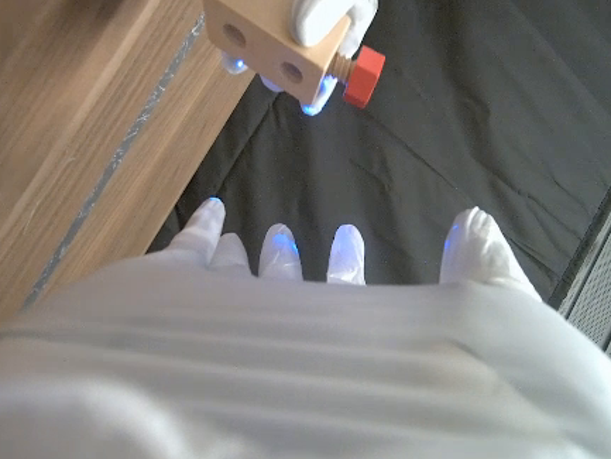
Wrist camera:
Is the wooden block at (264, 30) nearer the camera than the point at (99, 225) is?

Yes.

